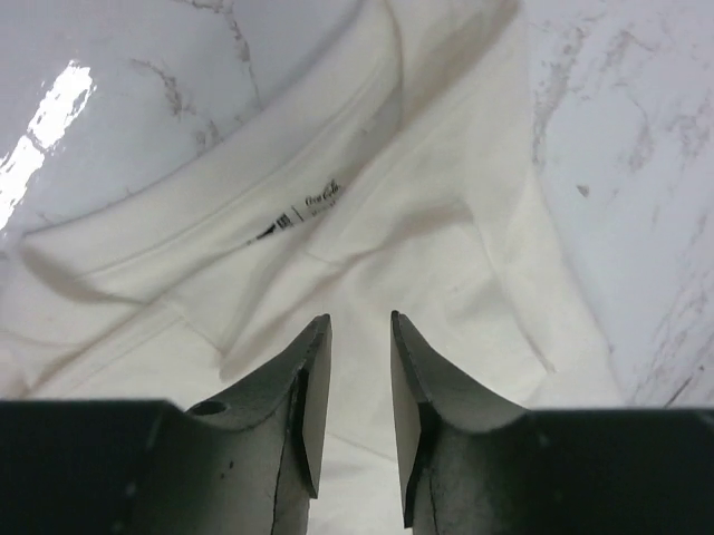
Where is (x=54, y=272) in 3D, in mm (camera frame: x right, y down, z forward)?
(-109, 1, 152)

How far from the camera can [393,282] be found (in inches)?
8.50

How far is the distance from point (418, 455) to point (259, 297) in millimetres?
127

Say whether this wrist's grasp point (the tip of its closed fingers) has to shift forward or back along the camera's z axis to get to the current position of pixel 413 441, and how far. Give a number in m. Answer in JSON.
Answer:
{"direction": "back", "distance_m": 0.065}

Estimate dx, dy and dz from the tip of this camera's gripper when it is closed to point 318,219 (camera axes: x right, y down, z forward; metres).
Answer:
(-0.017, -0.040, 0.035)

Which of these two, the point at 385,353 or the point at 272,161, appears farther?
the point at 385,353

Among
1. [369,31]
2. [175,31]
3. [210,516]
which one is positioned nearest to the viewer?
[210,516]

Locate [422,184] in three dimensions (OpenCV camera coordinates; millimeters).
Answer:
(27, -38, 198)

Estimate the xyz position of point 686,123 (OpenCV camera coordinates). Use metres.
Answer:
(0.189, -0.085, 0.252)

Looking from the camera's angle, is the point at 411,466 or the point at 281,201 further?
the point at 281,201

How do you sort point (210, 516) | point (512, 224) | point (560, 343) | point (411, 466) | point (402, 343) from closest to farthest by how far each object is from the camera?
point (210, 516) < point (411, 466) < point (402, 343) < point (512, 224) < point (560, 343)

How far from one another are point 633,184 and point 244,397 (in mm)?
264

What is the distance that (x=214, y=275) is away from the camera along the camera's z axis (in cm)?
17.7

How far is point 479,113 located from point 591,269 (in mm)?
143

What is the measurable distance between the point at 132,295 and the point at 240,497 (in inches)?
5.31

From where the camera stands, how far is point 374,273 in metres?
0.209

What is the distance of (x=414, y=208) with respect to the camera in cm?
20.2

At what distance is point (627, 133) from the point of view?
0.774 ft

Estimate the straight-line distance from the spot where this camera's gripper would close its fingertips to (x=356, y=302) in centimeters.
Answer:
6.3

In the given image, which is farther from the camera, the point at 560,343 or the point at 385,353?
the point at 560,343

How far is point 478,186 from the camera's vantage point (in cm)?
21.1

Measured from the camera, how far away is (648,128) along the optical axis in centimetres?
24.2

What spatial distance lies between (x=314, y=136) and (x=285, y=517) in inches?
5.24

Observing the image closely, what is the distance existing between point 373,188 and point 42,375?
0.150 meters

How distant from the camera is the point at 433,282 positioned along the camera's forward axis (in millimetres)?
227

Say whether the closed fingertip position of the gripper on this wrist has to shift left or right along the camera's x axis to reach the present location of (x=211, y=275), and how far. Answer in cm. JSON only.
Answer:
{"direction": "left", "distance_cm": 6.0}

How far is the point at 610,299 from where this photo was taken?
300 millimetres
